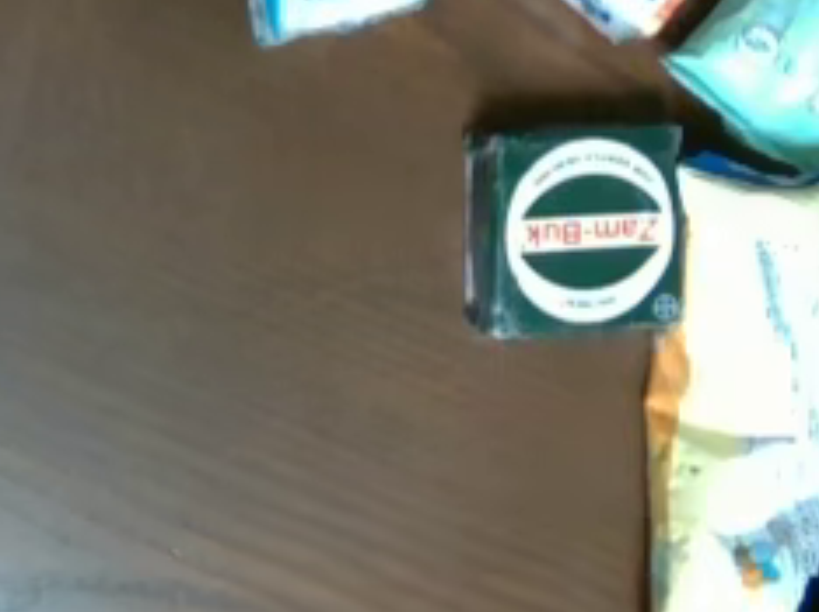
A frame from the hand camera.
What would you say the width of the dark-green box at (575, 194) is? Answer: 65 mm
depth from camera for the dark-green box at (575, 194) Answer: 340 mm
